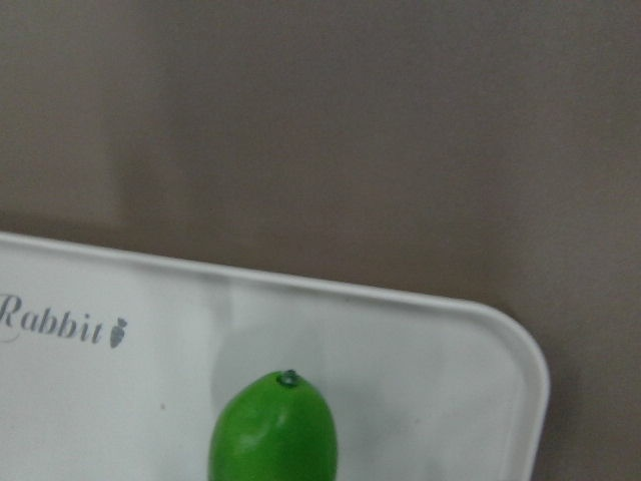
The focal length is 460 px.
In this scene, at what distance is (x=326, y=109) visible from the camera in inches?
7.48

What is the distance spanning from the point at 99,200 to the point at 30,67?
69mm

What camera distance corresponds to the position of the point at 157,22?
0.648ft

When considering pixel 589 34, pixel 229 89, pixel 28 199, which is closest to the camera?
pixel 589 34

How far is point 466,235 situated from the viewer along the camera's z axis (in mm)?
188

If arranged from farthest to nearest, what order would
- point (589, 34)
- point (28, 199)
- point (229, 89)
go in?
point (28, 199), point (229, 89), point (589, 34)

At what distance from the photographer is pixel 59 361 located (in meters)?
0.241

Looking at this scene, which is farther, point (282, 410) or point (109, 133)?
point (109, 133)

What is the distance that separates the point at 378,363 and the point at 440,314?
1.40 inches

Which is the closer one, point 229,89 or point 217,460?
point 217,460

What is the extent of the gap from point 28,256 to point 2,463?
0.127 m

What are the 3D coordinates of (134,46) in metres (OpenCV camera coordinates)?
(-0.082, -0.084, 0.202)

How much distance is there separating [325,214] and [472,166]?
63 millimetres

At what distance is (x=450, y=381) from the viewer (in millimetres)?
197

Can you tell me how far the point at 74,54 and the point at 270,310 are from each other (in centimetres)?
14.5

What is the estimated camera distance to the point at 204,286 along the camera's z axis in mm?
215

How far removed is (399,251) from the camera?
19.4 cm

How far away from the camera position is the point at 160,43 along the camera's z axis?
0.654 ft

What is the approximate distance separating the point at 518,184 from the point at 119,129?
174mm

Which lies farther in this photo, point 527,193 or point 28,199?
point 28,199

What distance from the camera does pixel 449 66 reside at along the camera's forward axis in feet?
0.581

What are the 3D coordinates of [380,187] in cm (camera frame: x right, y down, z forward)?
(2.4, -2.1, 19.1)

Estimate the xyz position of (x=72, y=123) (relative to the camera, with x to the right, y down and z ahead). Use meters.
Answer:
(-0.116, -0.054, 0.215)
